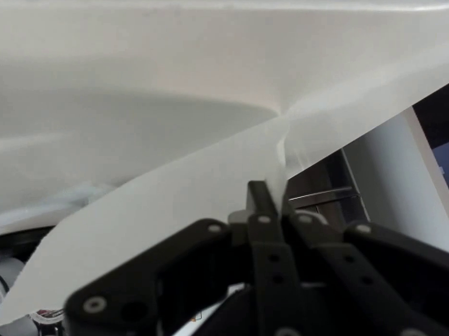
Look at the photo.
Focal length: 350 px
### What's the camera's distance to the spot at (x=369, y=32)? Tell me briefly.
Around 16.0cm.

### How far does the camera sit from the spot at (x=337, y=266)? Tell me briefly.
Looks like 9.6cm.

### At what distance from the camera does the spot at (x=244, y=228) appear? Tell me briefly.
Estimated at 13.1cm.

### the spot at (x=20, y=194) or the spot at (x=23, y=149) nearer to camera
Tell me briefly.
The nearer one is the spot at (x=23, y=149).

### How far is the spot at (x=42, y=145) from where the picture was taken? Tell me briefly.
Somewhere near 17.7cm.

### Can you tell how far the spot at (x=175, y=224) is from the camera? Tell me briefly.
19.1cm, roughly.

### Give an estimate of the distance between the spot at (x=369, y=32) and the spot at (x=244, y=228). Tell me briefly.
Looks like 10.3cm.

